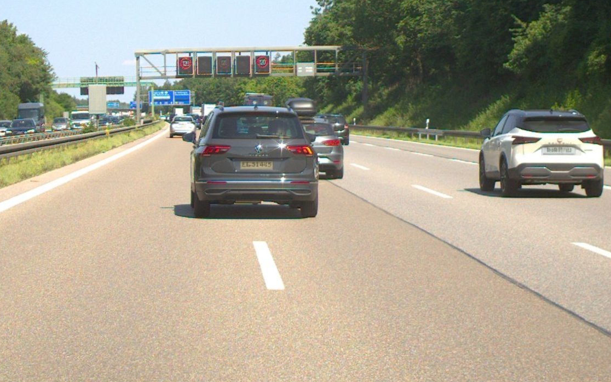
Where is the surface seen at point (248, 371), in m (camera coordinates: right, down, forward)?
(-0.33, 1.05, 11.02)

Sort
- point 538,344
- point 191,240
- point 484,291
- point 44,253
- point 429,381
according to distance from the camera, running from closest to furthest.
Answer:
point 429,381, point 538,344, point 484,291, point 44,253, point 191,240

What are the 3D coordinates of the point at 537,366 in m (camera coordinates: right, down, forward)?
(1.40, 1.05, 11.40)

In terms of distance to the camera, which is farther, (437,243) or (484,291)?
(437,243)

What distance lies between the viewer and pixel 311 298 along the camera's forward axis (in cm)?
1540

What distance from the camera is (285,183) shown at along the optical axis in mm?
25022

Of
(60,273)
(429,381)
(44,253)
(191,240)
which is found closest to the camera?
(429,381)

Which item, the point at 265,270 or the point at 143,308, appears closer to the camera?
the point at 143,308

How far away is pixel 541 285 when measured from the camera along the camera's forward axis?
55.0ft

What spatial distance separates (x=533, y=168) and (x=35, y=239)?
13794 mm

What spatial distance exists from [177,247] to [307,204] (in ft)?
16.7

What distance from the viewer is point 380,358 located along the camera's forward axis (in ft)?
38.5

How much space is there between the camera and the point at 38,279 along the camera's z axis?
661 inches

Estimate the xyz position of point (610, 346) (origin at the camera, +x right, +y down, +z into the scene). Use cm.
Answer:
(199, 101, 1237)

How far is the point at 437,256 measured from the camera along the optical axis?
19.9 m

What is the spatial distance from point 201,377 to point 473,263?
8643 mm

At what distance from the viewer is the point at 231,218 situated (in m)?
26.3

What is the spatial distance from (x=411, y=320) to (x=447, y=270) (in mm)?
4671

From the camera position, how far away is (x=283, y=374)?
36.0ft

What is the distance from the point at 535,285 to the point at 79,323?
4.91 m

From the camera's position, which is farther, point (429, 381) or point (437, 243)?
point (437, 243)

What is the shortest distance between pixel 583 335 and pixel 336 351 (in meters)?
1.91

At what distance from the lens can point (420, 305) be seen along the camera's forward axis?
15.0m
